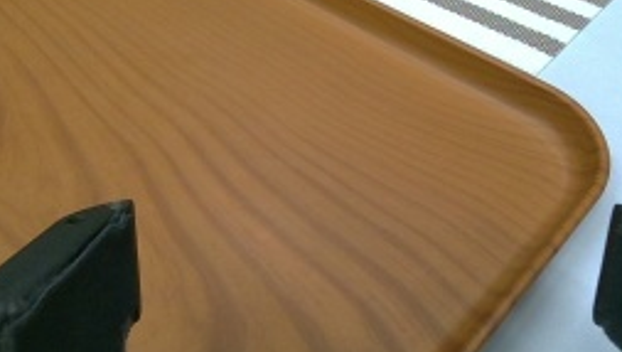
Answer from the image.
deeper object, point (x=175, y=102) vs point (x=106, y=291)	point (x=175, y=102)
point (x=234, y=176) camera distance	17.6cm
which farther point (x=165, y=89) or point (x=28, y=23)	point (x=28, y=23)
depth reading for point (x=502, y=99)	19.0cm
